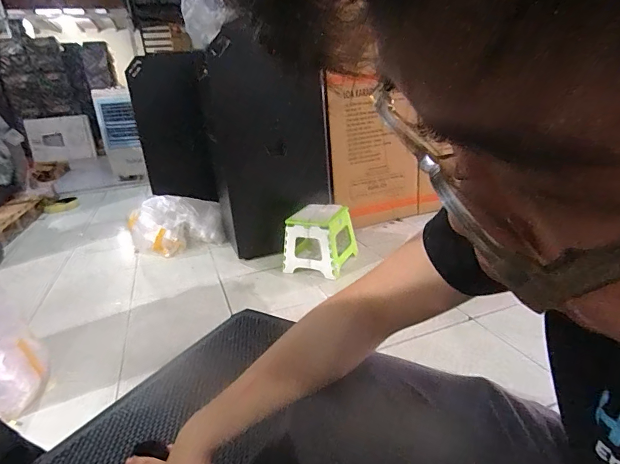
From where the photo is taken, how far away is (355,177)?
223.4 cm

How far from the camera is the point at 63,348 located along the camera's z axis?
140.8 cm

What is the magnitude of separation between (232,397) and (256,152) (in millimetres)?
1924

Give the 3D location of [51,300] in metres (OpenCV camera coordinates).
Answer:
(-1.135, 0.301, 1.688)

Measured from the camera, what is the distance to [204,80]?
2058mm

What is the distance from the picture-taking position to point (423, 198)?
7.506 feet

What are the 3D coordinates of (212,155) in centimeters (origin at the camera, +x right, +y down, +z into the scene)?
(-58.2, -45.6, 228.7)

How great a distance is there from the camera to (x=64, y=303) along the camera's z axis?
1.67 metres

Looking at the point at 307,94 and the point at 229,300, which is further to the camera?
the point at 307,94

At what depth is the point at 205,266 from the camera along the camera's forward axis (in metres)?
1.96

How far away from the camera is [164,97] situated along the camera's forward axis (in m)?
2.20

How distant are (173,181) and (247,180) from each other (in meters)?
0.52

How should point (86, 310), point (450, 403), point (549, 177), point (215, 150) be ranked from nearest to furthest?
1. point (549, 177)
2. point (450, 403)
3. point (86, 310)
4. point (215, 150)

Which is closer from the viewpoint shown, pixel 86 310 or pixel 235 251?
pixel 86 310

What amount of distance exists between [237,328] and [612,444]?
629 mm

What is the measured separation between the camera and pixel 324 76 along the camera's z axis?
6.355 feet

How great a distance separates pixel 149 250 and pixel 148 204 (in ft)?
0.87

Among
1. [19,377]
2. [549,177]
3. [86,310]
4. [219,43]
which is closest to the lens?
[549,177]

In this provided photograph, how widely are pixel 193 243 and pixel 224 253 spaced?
228 mm

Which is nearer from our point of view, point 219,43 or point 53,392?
point 53,392

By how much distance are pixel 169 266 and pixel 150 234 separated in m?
0.25

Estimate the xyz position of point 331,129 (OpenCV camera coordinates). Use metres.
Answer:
(0.120, -0.564, 2.107)

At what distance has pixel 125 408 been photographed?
0.61 m
